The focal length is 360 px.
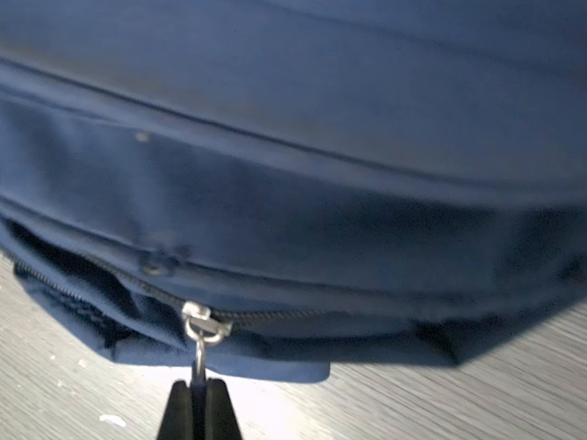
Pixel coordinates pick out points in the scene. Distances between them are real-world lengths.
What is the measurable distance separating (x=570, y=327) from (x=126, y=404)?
0.747ft

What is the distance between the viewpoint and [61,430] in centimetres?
21.6

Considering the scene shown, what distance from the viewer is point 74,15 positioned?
6.6 centimetres

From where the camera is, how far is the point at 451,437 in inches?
8.07

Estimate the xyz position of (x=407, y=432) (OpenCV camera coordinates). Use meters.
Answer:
(0.052, 0.097, 0.206)

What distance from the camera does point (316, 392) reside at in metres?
0.206

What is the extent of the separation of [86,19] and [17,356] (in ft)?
0.788

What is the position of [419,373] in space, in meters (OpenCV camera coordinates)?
(0.057, 0.069, 0.202)

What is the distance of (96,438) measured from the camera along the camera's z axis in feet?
0.704

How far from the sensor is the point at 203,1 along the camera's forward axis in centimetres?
7.0

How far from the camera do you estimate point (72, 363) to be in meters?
0.211

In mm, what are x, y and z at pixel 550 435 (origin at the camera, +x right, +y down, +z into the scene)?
(109, 88, 203)

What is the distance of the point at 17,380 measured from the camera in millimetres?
214

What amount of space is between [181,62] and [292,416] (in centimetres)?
19.0

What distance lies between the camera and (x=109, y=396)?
0.695ft
